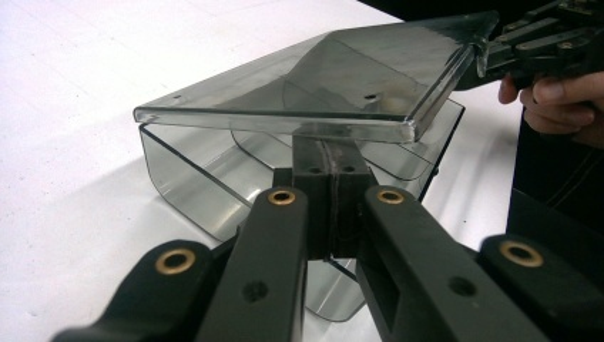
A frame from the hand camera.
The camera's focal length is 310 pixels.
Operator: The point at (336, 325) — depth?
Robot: The camera is 143 mm from the point at (336, 325).
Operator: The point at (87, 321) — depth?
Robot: The camera is 121 mm from the point at (87, 321).
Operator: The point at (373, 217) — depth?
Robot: The camera is 71 mm from the point at (373, 217).
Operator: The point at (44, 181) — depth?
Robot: The camera is 158 mm from the point at (44, 181).
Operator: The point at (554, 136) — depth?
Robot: The camera is 265 mm from the point at (554, 136).
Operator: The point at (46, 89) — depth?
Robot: The camera is 205 mm from the point at (46, 89).
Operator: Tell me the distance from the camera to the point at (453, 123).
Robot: I'd say 215 mm.
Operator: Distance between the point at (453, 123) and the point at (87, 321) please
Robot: They're about 232 mm apart.
